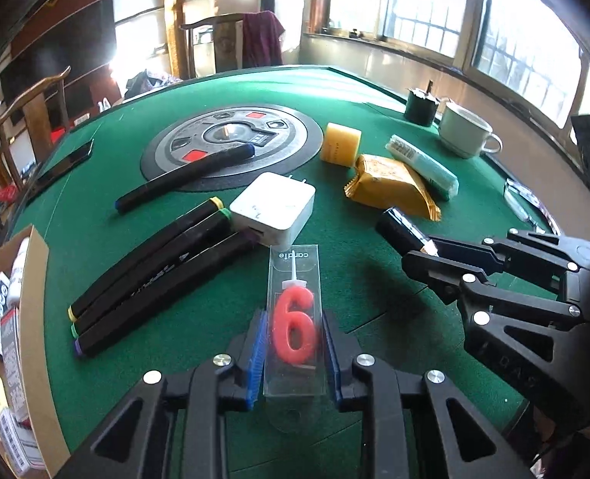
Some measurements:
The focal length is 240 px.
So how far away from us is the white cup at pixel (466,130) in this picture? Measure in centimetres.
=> It's roughly 25.3 centimetres from the lens.
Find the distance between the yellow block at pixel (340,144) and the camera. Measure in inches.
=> Roughly 8.0 inches.
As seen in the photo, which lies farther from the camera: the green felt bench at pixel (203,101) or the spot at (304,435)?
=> I think the green felt bench at pixel (203,101).
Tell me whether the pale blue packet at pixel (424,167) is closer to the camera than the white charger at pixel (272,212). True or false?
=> False
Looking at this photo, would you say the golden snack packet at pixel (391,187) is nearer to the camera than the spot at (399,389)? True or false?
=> False
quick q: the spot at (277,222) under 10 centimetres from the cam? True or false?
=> False
